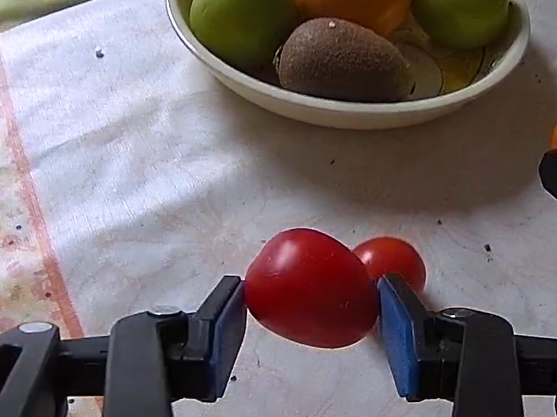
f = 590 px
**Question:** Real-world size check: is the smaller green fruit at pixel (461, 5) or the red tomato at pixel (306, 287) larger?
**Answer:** smaller green fruit

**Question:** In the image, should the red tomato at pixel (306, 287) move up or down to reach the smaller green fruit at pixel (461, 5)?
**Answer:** up

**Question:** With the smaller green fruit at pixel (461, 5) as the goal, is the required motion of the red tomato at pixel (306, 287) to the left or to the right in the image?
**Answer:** right

